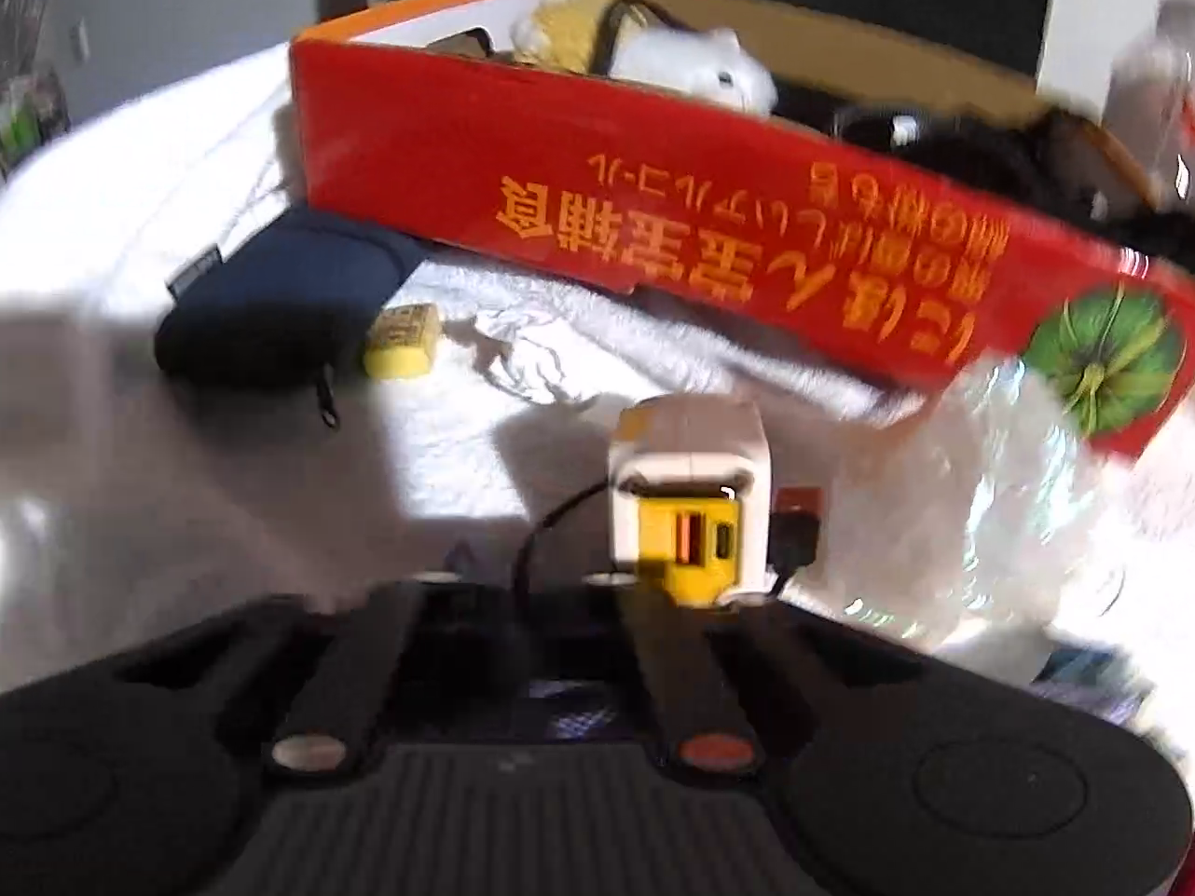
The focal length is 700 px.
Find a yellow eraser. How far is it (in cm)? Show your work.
Location: (405, 341)
Endpoints: (365, 345), (439, 339)
Size in pixels = √((439 - 365)² + (345 - 339)²) = 74 px
True size ≈ 2.4 cm
Depth = focal length · true size / size in pixels = 700 · 2.4 / 74 = 22.7 cm
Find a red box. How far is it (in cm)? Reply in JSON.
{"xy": [701, 245], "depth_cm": 19.5}
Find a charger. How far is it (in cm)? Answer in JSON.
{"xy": [691, 507], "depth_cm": 13.4}
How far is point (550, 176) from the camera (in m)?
0.203
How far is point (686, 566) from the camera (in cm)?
13.5
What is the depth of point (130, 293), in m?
0.245
